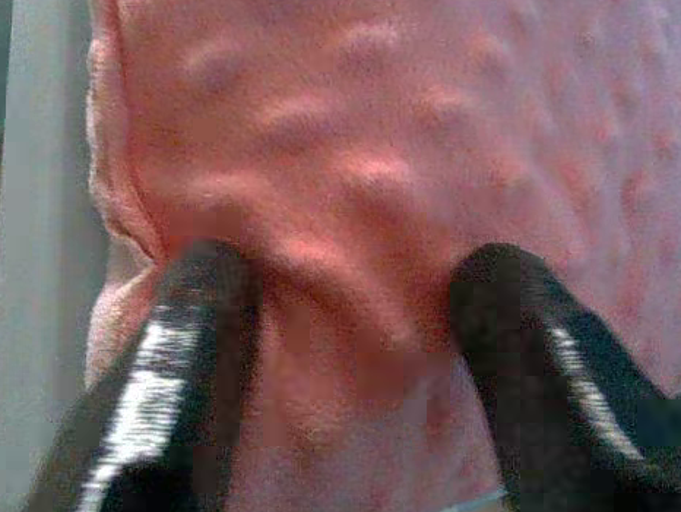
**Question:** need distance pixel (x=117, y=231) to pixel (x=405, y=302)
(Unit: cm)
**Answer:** 5.4

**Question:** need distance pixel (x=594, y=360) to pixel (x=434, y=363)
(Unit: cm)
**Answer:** 3.5

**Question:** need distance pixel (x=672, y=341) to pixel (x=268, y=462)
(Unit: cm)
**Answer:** 13.1

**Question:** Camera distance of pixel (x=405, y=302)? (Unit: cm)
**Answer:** 10.0

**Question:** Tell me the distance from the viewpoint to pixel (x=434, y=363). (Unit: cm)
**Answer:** 10.1

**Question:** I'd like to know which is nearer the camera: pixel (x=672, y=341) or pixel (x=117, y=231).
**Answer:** pixel (x=117, y=231)

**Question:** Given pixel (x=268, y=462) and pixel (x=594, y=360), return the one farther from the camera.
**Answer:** pixel (x=268, y=462)

